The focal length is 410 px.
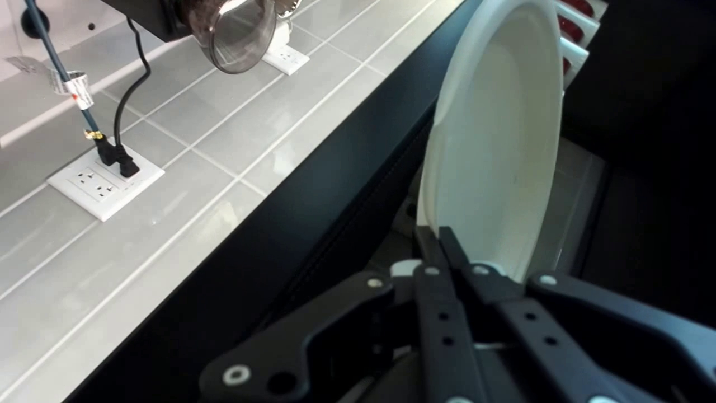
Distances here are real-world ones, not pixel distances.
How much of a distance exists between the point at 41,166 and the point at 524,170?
2.348 ft

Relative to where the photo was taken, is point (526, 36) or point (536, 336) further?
point (526, 36)

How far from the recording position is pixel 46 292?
1.779 feet

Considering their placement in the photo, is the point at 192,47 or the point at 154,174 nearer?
the point at 154,174

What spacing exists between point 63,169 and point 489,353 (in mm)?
736

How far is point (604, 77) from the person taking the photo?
769 millimetres

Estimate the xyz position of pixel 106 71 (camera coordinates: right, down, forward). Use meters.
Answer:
(-0.463, -0.241, 0.751)

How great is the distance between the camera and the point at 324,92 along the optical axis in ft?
2.83

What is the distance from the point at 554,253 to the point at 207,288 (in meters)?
0.69

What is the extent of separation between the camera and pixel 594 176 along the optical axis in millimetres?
886

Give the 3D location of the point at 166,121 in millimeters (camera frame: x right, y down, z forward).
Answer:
(-344, -147, 732)

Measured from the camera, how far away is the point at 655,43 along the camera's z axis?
2.257 ft

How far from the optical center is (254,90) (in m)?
0.82

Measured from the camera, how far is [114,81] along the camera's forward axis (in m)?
0.74

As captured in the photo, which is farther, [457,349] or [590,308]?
[590,308]

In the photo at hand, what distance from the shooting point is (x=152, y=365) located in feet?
0.68

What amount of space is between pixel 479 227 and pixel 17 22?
80.0 centimetres
